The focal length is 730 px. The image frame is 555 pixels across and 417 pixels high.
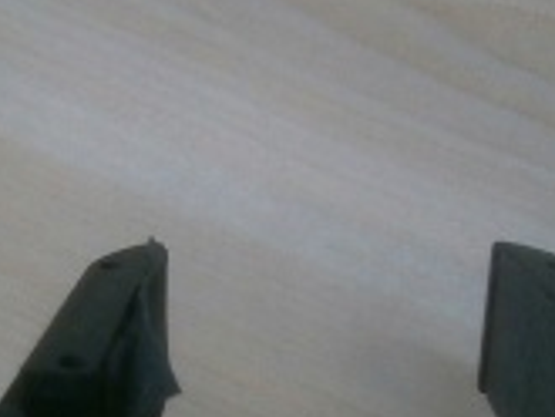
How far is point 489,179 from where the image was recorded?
0.477 ft

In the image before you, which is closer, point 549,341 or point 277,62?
point 549,341

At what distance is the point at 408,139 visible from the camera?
0.494 feet

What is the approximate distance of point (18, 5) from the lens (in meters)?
0.177

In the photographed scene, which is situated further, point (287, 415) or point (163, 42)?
point (163, 42)

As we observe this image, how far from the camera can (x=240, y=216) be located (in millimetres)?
151

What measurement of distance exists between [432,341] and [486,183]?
3.3 cm

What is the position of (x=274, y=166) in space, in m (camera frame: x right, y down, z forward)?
(-0.001, -0.009, 0.153)

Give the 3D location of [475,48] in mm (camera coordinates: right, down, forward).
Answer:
(41, -33, 155)

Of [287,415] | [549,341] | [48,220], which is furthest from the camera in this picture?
[48,220]

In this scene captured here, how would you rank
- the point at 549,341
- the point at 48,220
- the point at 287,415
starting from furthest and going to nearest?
the point at 48,220 → the point at 287,415 → the point at 549,341

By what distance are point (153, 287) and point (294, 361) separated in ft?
0.173

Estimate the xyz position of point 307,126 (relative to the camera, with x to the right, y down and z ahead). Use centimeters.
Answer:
(0.6, -1.7, 15.5)

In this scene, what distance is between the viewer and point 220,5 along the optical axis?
0.168 meters

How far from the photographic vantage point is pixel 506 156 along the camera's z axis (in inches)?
5.76

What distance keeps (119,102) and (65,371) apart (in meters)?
0.103

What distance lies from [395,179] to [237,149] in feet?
0.110

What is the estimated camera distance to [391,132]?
5.97 inches

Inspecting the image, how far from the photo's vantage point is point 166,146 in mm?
158

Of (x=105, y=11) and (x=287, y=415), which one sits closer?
(x=287, y=415)

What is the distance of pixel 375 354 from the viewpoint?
137 millimetres

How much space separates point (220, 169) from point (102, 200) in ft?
0.086

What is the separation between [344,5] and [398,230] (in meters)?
0.053
